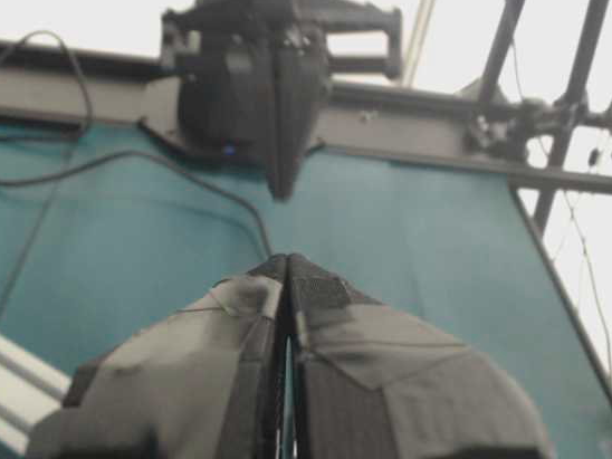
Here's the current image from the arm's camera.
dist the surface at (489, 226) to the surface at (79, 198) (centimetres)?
Approximately 39.9 cm.
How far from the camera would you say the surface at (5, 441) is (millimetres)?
411 mm or so.
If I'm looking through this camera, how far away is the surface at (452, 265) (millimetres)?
656 mm.
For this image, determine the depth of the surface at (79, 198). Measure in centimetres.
Estimated at 64.8 cm.
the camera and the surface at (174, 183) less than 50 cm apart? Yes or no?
no
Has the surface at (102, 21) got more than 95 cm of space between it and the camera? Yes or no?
yes
